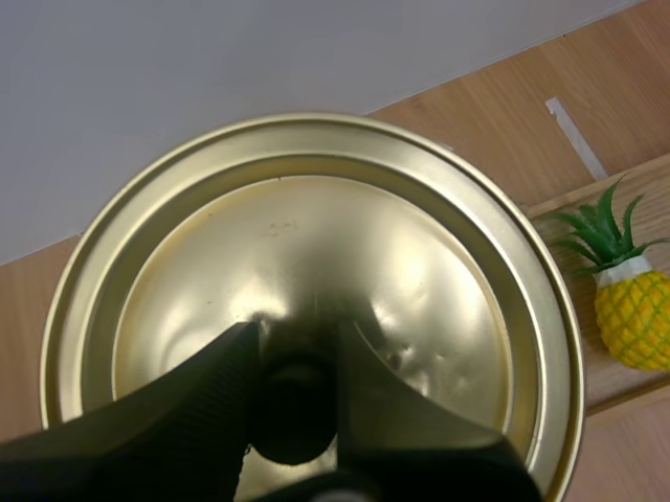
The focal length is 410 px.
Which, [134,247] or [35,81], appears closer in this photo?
[134,247]

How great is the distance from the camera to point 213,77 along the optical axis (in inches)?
10.99

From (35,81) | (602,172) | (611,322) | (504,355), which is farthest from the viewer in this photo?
(602,172)

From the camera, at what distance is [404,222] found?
14.5cm

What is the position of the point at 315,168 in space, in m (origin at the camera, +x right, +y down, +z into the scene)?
(-0.010, -0.029, 0.146)

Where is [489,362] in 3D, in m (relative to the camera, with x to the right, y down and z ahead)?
(0.051, 0.039, 0.141)

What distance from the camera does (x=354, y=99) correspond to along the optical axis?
362 mm

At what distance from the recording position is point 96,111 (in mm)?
265

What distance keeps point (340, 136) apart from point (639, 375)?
29.8 cm

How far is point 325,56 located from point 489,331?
0.802 feet

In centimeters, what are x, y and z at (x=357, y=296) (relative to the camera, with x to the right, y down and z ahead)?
(0.5, 1.6, 14.2)

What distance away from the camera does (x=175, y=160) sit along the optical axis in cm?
14.2

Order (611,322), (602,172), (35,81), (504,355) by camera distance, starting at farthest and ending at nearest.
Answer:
(602,172)
(611,322)
(35,81)
(504,355)

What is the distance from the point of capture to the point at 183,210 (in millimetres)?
146

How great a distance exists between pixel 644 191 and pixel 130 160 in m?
0.418

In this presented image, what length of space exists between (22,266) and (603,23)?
601 mm

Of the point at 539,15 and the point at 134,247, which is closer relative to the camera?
the point at 134,247

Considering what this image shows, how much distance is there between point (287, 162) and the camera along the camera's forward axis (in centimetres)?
14.5

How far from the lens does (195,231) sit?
0.147 meters

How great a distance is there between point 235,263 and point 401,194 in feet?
0.209

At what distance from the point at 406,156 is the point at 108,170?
0.913ft

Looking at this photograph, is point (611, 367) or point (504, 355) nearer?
point (504, 355)

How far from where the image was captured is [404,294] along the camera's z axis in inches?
5.60
